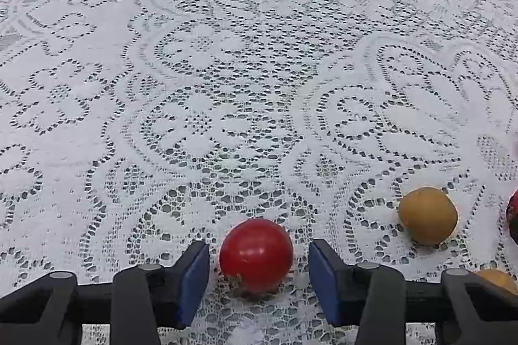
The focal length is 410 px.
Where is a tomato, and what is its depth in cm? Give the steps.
Pixel: (257, 250)
Endpoints: (228, 234), (286, 274)
Apparent size = sqrt((286 - 228)^2 + (274 - 234)^2) = 70 px
Physical size: about 2.7 cm
Depth = focal length * physical size / apparent size = 410 * 2.7 / 70 = 15.8 cm
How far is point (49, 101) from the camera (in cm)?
22.7
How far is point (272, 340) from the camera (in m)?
0.15
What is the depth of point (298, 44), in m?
0.28
